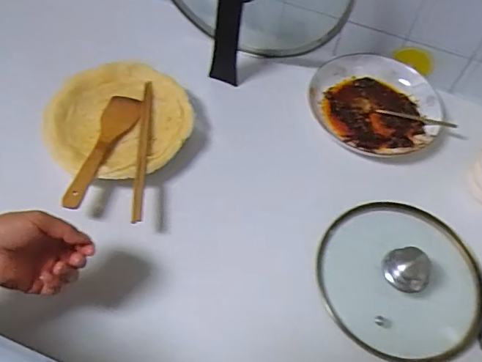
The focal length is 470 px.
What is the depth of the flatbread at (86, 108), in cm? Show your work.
Opposite edges: (42, 120), (193, 120)
Real size ≈ 20.9 cm
Apparent size = 193 - 42 = 151 px
Distance from the camera = focal length × real size / apparent size = 470 × 20.9 / 151 = 65.1 cm
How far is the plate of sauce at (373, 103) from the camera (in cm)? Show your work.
Opposite edges: (309, 104), (442, 105)
Real size ≈ 20.1 cm
Apparent size = √((442 - 309)² + (105 - 104)²) = 133 px
Distance from the camera = focal length × real size / apparent size = 470 × 20.1 / 133 = 71.0 cm
